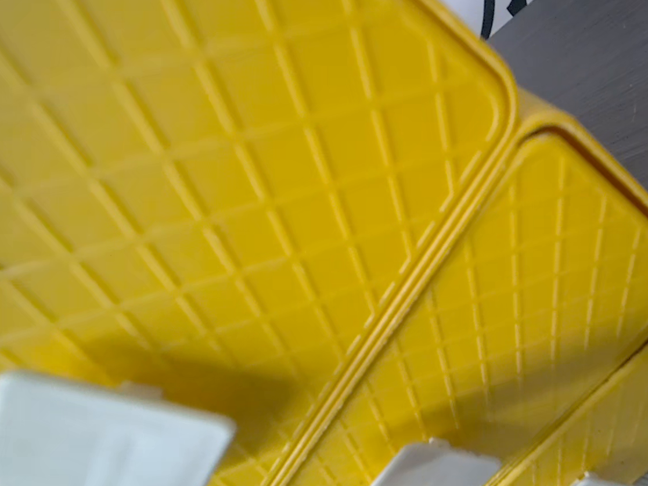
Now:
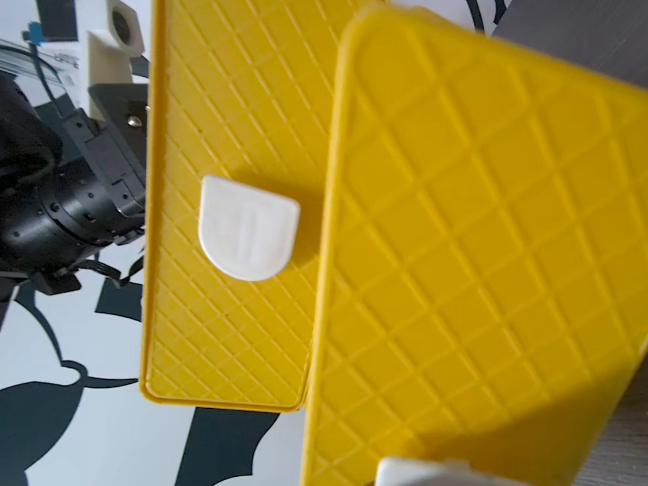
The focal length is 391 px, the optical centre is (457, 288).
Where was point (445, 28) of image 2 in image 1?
moved
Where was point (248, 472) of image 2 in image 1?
hidden
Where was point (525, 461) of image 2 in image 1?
moved
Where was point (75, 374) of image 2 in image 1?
out of view
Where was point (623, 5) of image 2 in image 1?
out of view
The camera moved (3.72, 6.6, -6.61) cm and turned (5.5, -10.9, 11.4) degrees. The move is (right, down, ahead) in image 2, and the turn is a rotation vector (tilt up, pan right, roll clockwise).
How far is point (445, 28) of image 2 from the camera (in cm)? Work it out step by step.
Same point in image 1: it moved, so can't triangulate
Estimated depth ≈ 5.1 cm
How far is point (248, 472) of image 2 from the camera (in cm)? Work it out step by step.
Same point in image 1: hidden, so can't triangulate
Estimated depth ≈ 66.4 cm
